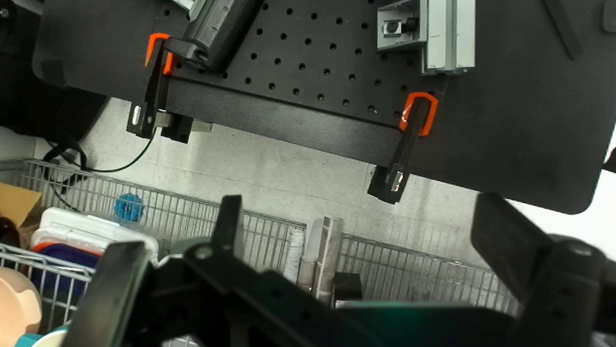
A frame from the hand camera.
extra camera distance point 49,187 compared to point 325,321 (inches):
45.0
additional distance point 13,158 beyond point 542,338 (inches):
42.0
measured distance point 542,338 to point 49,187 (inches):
55.3
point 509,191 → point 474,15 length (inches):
6.7
